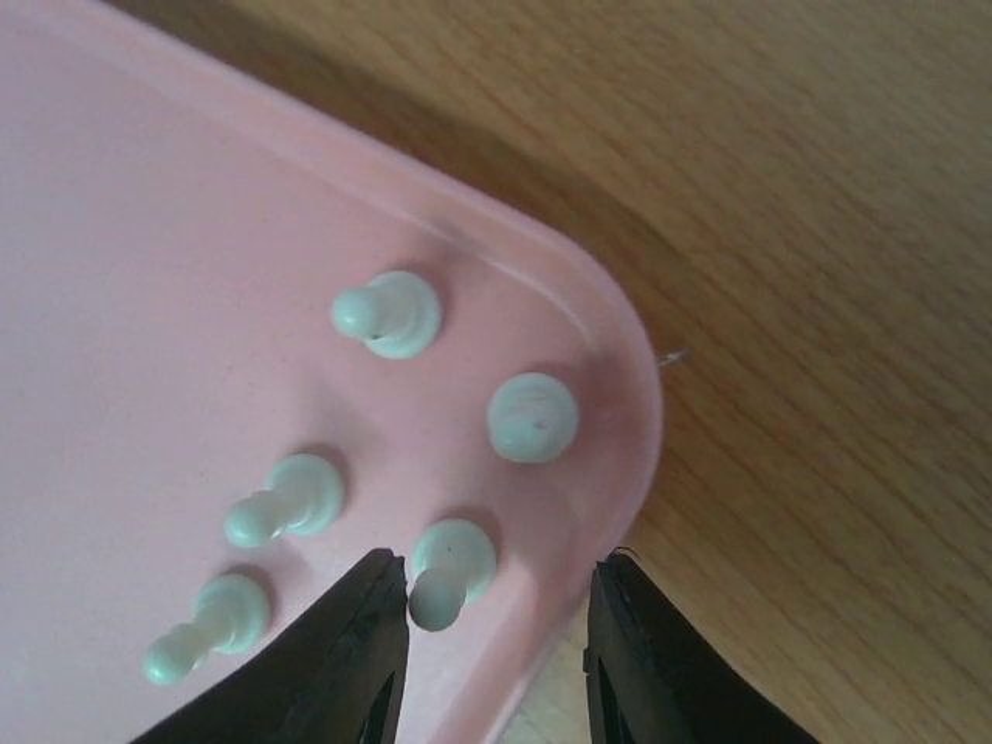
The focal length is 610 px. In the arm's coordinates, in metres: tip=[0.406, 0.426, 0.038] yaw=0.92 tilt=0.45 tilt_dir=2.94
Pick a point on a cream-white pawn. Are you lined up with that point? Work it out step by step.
Cream-white pawn: at (453, 561)
Spot straight below the gripper: (522, 551)
Gap right in the picture: about -0.012 m
Gap up in the picture: about -0.002 m
Picture right, in the arm's axes = (cos(yaw), sin(yaw)) = (cos(0.92), sin(0.92)) = (0.606, 0.796)
Picture up, in the arm's axes = (-sin(yaw), cos(yaw)) = (-0.796, 0.606)
Move = gap right * picture right + gap up * picture up = -0.012 * (0.606, 0.796) + (-0.002) * (-0.796, 0.606) = (-0.006, -0.011) m
New position = tip + move = (0.406, 0.426) + (-0.006, -0.011) = (0.400, 0.415) m
Length of the move = sqrt((-0.006)^2 + (-0.011)^2) = 0.013 m
Lined up (within 0.02 m)? 0.013 < 0.02, so yes
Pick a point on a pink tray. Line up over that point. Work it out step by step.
Pink tray: at (191, 216)
Spot straight below the gripper: (522, 551)
Gap right in the picture: about -0.068 m
Gap up in the picture: about 0.064 m
Picture right, in the arm's axes = (cos(yaw), sin(yaw)) = (cos(0.92), sin(0.92)) = (0.606, 0.796)
Picture up, in the arm's axes = (-sin(yaw), cos(yaw)) = (-0.796, 0.606)
Move = gap right * picture right + gap up * picture up = -0.068 * (0.606, 0.796) + 0.064 * (-0.796, 0.606) = (-0.092, -0.015) m
New position = tip + move = (0.406, 0.426) + (-0.092, -0.015) = (0.314, 0.411) m
Length of the move = sqrt((-0.092)^2 + (-0.015)^2) = 0.093 m
Lined up to begin with (within 0.02 m)? 0.093 >= 0.02, so no
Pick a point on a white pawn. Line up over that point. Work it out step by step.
White pawn: at (228, 623)
Spot straight below the gripper: (522, 551)
Gap right in the picture: about -0.059 m
Gap up in the picture: about -0.018 m
Picture right, in the arm's axes = (cos(yaw), sin(yaw)) = (cos(0.92), sin(0.92)) = (0.606, 0.796)
Picture up, in the arm's axes = (-sin(yaw), cos(yaw)) = (-0.796, 0.606)
Move = gap right * picture right + gap up * picture up = -0.059 * (0.606, 0.796) + (-0.018) * (-0.796, 0.606) = (-0.021, -0.058) m
New position = tip + move = (0.406, 0.426) + (-0.021, -0.058) = (0.385, 0.368) m
Length of the move = sqrt((-0.021)^2 + (-0.058)^2) = 0.062 m
Lined up to begin with (within 0.02 m)? 0.062 >= 0.02, so no
